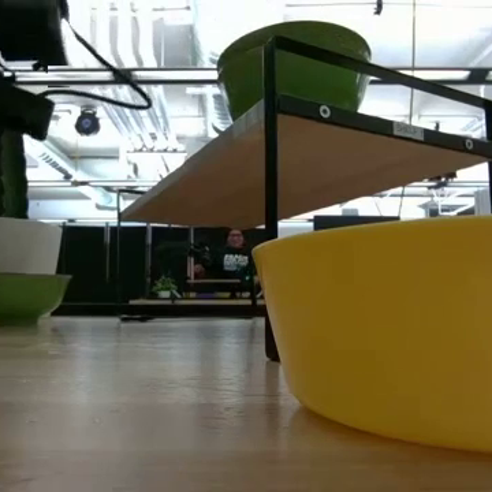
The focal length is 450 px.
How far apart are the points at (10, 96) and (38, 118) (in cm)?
3.1
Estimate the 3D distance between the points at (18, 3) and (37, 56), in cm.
4.8
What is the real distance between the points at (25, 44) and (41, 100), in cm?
5.3
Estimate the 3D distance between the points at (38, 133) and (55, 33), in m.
0.100
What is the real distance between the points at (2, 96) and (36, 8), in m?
0.090
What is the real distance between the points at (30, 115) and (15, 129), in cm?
4.6
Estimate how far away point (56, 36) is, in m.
0.434
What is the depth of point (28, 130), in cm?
46.8
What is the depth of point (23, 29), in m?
0.424
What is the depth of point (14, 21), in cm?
42.0
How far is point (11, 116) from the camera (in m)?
0.440
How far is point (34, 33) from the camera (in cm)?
42.8
